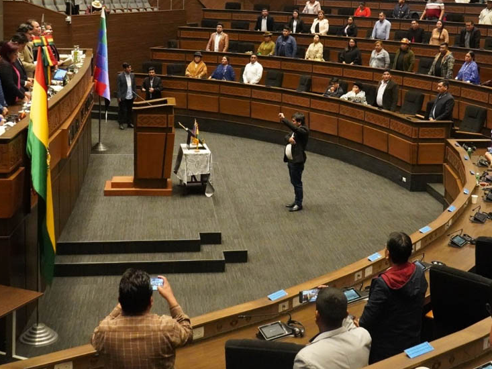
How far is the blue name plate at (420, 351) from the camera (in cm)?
330.9
